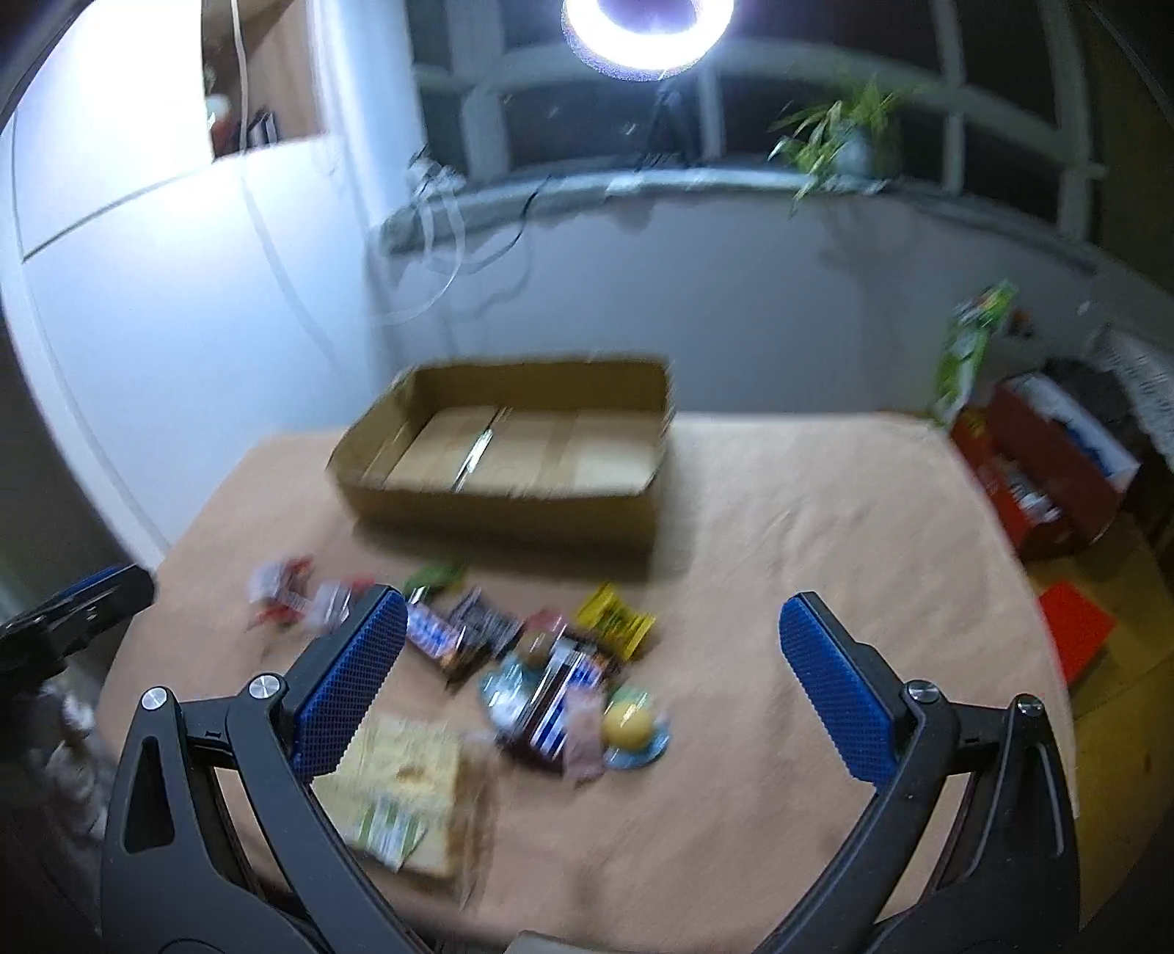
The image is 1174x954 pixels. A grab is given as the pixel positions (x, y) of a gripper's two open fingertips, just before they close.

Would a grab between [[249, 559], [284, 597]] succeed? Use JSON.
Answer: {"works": false, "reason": "finger_hits_object"}

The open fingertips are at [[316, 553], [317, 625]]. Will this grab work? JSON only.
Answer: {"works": false, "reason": "misses"}

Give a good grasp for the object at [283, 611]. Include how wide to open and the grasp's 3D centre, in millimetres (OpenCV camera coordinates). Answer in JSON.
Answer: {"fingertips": [[247, 615], [316, 587]], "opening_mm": 74, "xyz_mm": [-242, 108, 280]}

